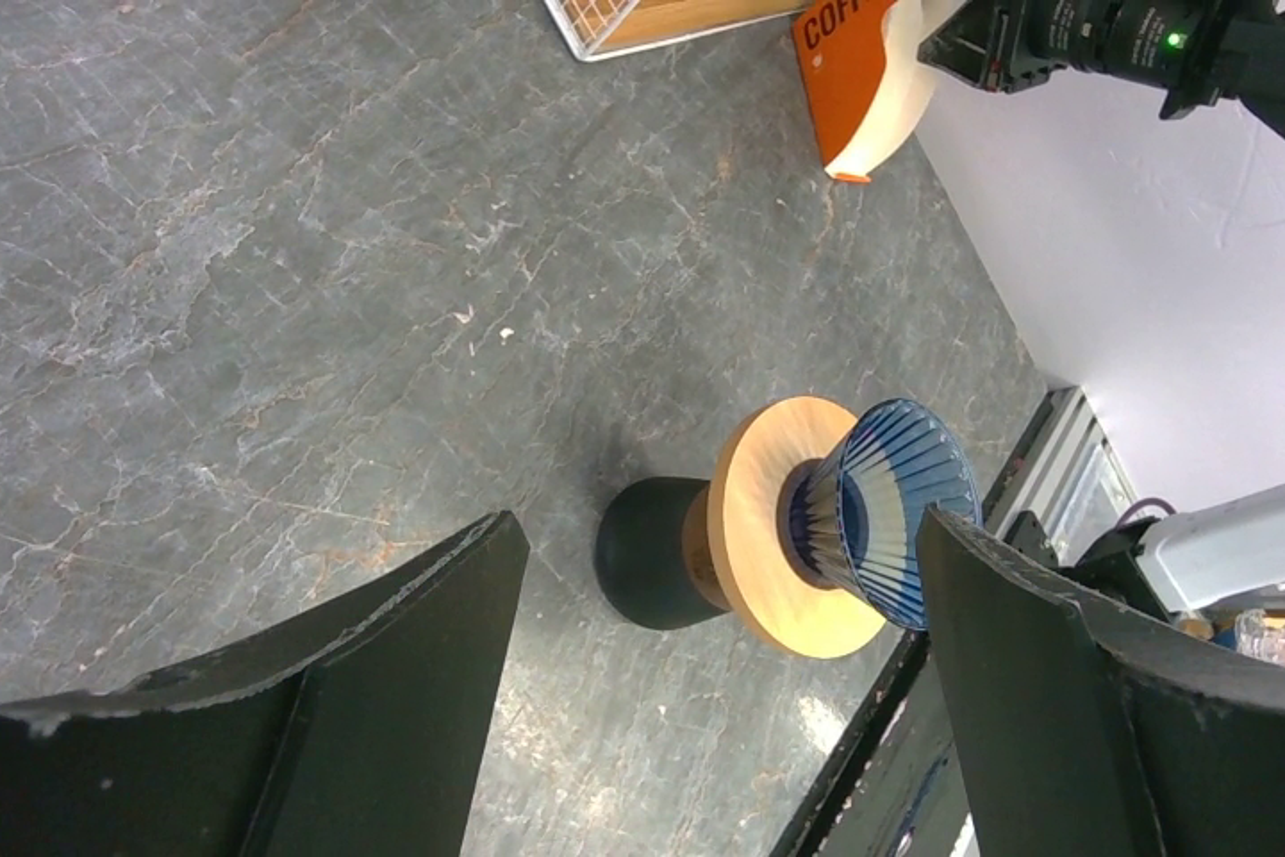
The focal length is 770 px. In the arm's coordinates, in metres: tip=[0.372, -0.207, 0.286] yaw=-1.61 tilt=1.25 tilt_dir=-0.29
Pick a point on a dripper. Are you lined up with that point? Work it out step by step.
Dripper: at (718, 536)
Where the gripper would land, going straight down: (365, 605)
Offset right in the picture ≈ 0.104 m
Offset up in the picture ≈ 0.025 m
Picture right, in the arm's axes = (cos(yaw), sin(yaw)) = (cos(-1.61), sin(-1.61)) = (-0.039, -0.999)
Picture up, in the arm's axes = (-sin(yaw), cos(yaw)) = (0.999, -0.039)
Move = offset right × picture right + offset up × picture up = 0.104 × (-0.039, -0.999) + 0.025 × (0.999, -0.039) = (0.021, -0.105) m
New position = tip + move = (0.372, -0.207) + (0.021, -0.105) = (0.393, -0.312) m
Distance to move = √(0.021² + (-0.105)²) = 0.107 m
Lined up (within 0.02 m)? 0.107 ≥ 0.02, so no
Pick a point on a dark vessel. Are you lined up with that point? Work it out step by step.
Dark vessel: at (646, 554)
Where the gripper would land, going straight down: (365, 605)
Offset right in the picture ≈ 0.128 m
Offset up in the picture ≈ 0.030 m
Picture right, in the arm's axes = (cos(yaw), sin(yaw)) = (cos(-1.61), sin(-1.61)) = (-0.039, -0.999)
Picture up, in the arm's axes = (-sin(yaw), cos(yaw)) = (0.999, -0.039)
Move = offset right × picture right + offset up × picture up = 0.128 × (-0.039, -0.999) + 0.030 × (0.999, -0.039) = (0.025, -0.129) m
New position = tip + move = (0.372, -0.207) + (0.025, -0.129) = (0.397, -0.336) m
Distance to move = √(0.025² + (-0.129)²) = 0.131 m
Lined up (within 0.02 m)? 0.131 ≥ 0.02, so no
